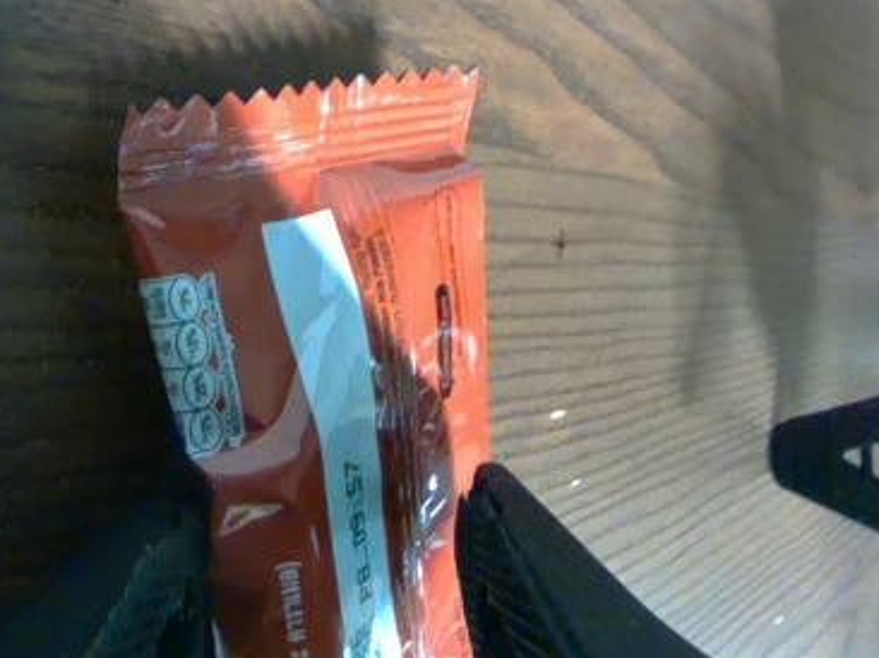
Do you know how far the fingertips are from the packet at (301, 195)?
About 1.5 in
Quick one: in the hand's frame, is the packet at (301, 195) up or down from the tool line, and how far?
1.4 in up
